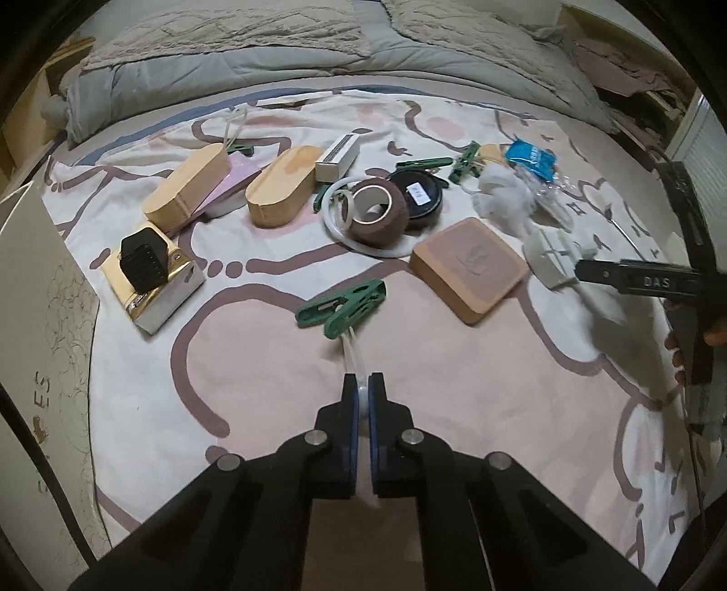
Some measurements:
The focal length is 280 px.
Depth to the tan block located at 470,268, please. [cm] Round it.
Around 17 cm.
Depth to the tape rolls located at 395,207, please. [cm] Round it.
Around 16 cm.
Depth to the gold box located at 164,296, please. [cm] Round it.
Around 14 cm.
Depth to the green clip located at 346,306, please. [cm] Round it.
Around 15 cm.
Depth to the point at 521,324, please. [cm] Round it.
Around 16 cm.
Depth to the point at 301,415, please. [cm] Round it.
Around 13 cm.
